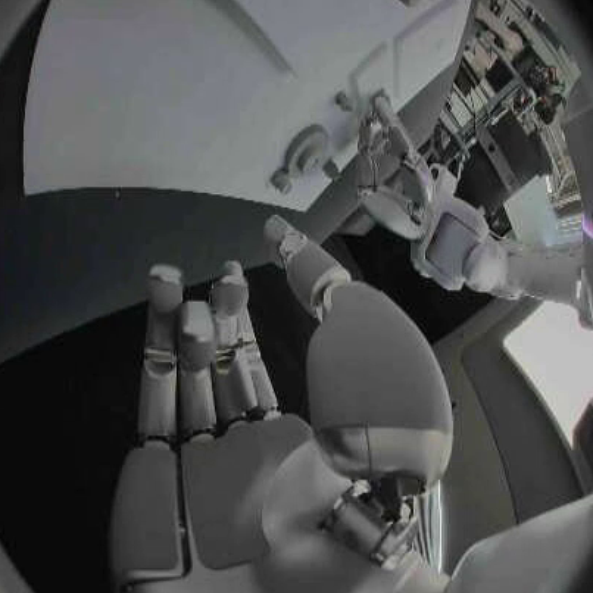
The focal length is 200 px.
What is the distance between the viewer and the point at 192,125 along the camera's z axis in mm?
102

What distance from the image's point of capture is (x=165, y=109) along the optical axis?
80mm

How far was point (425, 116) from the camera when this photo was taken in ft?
1.205

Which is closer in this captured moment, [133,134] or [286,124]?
[133,134]

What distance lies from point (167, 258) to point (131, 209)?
0.087m

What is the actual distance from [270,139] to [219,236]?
0.129 meters

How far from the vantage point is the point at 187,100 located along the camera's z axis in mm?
86

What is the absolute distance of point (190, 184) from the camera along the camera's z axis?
142mm

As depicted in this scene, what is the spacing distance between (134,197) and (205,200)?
0.074 meters

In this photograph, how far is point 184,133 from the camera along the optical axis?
0.102 meters

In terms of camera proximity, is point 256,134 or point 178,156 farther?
point 256,134

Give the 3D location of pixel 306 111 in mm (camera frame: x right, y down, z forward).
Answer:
(12, -145, 162)

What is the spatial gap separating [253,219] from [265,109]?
15.5cm

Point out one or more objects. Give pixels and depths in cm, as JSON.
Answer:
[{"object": "gear", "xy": [309, 146], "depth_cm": 19.2}]

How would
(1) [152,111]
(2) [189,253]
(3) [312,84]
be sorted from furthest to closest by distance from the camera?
(2) [189,253] → (3) [312,84] → (1) [152,111]

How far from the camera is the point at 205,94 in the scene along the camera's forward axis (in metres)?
0.091

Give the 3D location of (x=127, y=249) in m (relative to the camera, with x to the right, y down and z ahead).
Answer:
(-0.155, -0.036, 0.140)

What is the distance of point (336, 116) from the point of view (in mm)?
195
